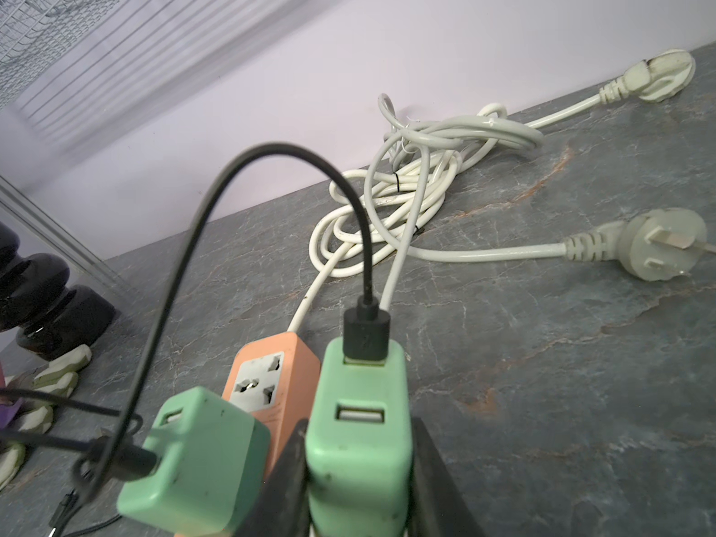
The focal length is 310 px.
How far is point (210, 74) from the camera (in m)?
0.42
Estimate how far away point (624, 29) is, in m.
0.30
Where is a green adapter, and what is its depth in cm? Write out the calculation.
Location: (359, 432)
Endpoints: (305, 439), (411, 442)
Size in pixels = √((411 - 305)² + (442 - 439)²) = 106 px
Physical size ≈ 2.5 cm
Distance from the camera = focal length · physical size / size in pixels = 310 · 2.5 / 106 = 7.3 cm
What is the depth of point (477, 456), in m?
0.14
